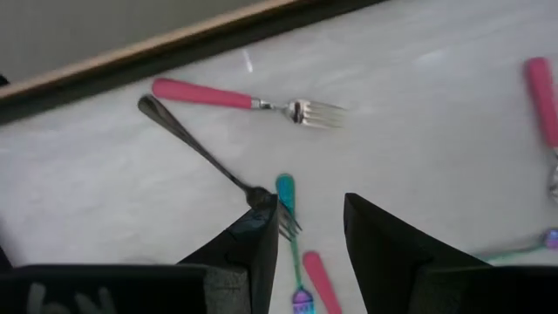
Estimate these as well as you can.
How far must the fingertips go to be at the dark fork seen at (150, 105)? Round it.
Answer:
Measured at the fingertips, my distance to the dark fork seen at (150, 105) is 23 centimeters.
